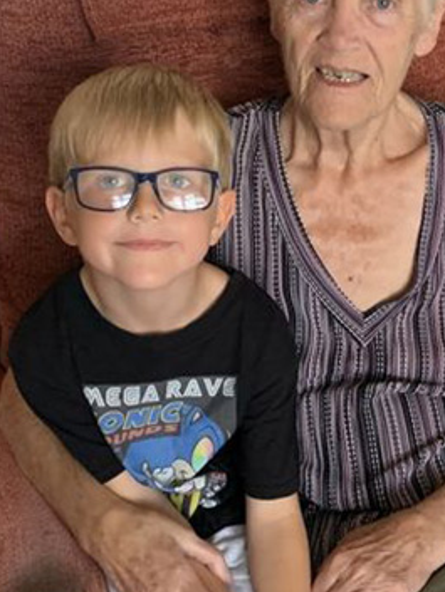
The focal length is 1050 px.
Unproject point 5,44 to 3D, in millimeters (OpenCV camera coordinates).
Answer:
(-258, -301, 1299)

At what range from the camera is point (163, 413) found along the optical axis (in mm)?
1166

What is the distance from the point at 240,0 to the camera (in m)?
1.34

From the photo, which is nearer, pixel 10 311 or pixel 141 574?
pixel 141 574

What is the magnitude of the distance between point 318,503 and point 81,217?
469 millimetres

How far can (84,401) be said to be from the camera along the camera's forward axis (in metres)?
1.16

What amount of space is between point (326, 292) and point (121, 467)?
1.04 ft

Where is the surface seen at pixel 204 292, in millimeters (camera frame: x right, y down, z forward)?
(-20, -3, 1163)

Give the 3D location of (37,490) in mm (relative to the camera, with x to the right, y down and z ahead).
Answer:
(-208, 222, 1199)

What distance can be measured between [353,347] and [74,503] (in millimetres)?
380

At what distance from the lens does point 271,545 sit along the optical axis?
1135 millimetres

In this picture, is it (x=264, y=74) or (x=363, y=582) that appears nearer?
(x=363, y=582)

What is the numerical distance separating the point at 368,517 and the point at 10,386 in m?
0.46

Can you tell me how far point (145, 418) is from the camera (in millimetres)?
1169

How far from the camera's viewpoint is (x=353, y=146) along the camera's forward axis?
1262 mm

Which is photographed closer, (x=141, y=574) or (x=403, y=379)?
(x=141, y=574)

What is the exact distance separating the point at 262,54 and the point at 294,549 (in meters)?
0.64

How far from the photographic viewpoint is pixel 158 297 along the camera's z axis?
3.69 ft

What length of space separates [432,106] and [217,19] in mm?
293

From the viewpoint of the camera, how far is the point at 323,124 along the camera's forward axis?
122cm

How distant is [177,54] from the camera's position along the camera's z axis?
1.34 m
